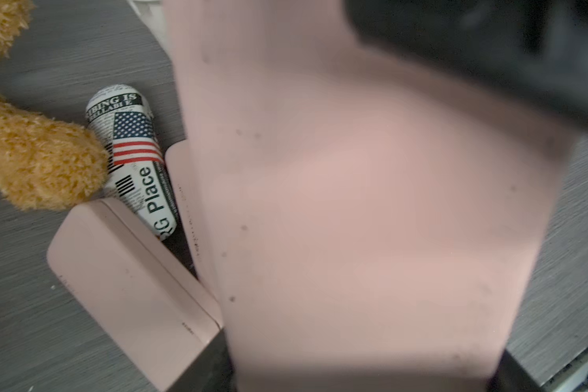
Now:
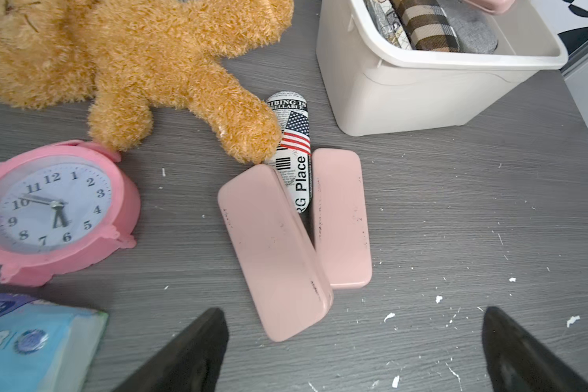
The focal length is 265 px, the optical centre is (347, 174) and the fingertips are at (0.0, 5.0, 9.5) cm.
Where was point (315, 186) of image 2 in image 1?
[177, 196]
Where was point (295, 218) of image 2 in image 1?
[143, 253]
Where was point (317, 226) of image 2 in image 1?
[192, 244]
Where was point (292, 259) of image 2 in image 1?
[153, 304]
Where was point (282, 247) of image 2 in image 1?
[137, 295]
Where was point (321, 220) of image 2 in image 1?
[195, 235]
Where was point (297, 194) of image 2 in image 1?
[153, 216]
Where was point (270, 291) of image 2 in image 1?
[144, 348]
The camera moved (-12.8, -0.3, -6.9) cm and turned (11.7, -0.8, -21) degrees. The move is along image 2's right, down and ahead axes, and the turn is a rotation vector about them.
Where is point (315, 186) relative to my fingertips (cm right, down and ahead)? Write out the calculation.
Same point in image 1: (177, 196)
Lens distortion: small
With the camera's turn undone = (177, 196) rotated by (-11.7, 0.8, 21) degrees = (173, 187)
Disparity in x = 173 - 315 = -142 px
Pixels from centre = 173 - 347 = -174 px
Depth = (focal length · move right - pixels from centre · move ahead) / disparity = (265 · (-12.8) - (-174) · (-6.9)) / (-142) = (-3392 - 1200.6) / (-142) = -4592.6 / (-142) = 32.3 cm
Right of the camera ≈ -3.9 cm
Down from the camera ≈ 1.3 cm
Offset = (right, down, depth) - fingertips = (-3.9, 1.3, 32.3) - (0.0, 5.0, 9.5) = (-3.9, -3.7, 22.8) cm
Between the fingers? no
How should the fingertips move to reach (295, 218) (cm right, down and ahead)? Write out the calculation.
Same point in image 1: (143, 253)
Lens distortion: small
With the camera's turn undone = (143, 253) rotated by (-11.7, 0.8, 21) degrees = (113, 229)
Disparity in x = 113 - 295 = -182 px
Pixels from centre = 113 - 347 = -234 px
Depth = (focal length · move right - pixels from centre · move ahead) / disparity = (265 · (-12.8) - (-234) · (-6.9)) / (-182) = (-3392 - 1614.6) / (-182) = -5006.6 / (-182) = 27.5 cm
Right of the camera ≈ -5.4 cm
Down from the camera ≈ 4.2 cm
Offset = (right, down, depth) - fingertips = (-5.4, 4.2, 27.5) - (0.0, 5.0, 9.5) = (-5.4, -0.8, 18.0) cm
Between the fingers? no
